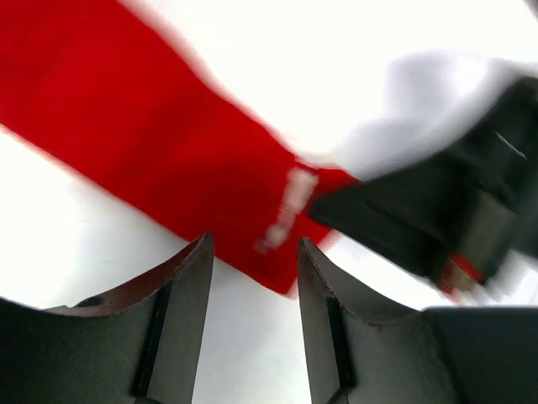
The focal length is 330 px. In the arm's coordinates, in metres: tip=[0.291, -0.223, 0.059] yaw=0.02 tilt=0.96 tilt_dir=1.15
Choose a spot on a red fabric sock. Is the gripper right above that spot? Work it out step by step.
Red fabric sock: at (96, 90)
Spot straight below the gripper: (216, 231)
Offset right in the picture: about -0.062 m
Offset up in the picture: about 0.071 m
Picture right, in the arm's axes = (cos(yaw), sin(yaw)) = (cos(0.02), sin(0.02)) = (1.000, 0.020)
Picture up, in the arm's axes = (-sin(yaw), cos(yaw)) = (-0.020, 1.000)
Move = offset right * picture right + offset up * picture up = -0.062 * (1.000, 0.020) + 0.071 * (-0.020, 1.000) = (-0.063, 0.070) m
Goal = tip + move = (0.291, -0.223) + (-0.063, 0.070) = (0.228, -0.153) m
Distance to move = sqrt((-0.063)^2 + 0.070^2) = 0.094 m
Lined up (within 0.02 m)? 0.094 >= 0.02, so no
